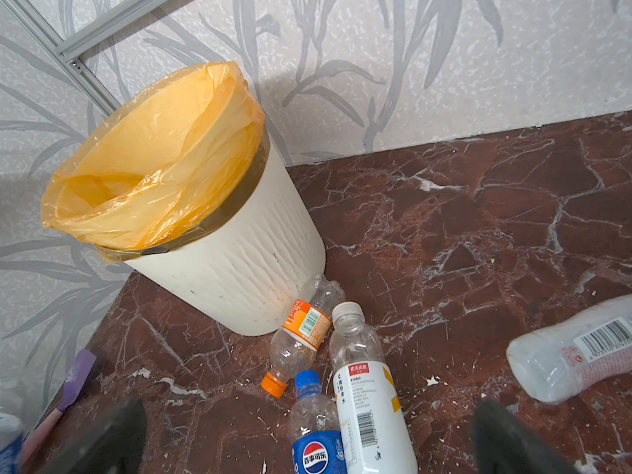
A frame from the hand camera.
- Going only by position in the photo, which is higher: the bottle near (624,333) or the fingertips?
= the bottle near (624,333)
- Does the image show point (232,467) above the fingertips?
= no
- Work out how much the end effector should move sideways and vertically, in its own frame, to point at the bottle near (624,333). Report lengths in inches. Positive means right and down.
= 10.8, 4.6
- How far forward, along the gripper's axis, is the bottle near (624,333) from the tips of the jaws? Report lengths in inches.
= 6.1
